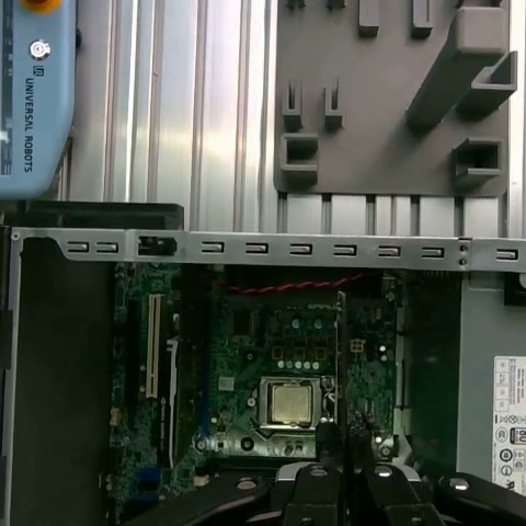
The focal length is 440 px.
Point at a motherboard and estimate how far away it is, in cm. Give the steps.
Position in the image: (229, 372)
Edge pixels: (110, 392), (394, 405)
Apparent size = √((394 - 110)² + (405 - 392)²) = 284 px
Physical size ≈ 24.2 cm
Distance from the camera = focal length × physical size / apparent size = 440 × 24.2 / 284 = 37.5 cm
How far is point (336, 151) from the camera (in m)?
0.383
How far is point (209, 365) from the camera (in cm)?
37.0
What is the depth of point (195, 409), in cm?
33.7
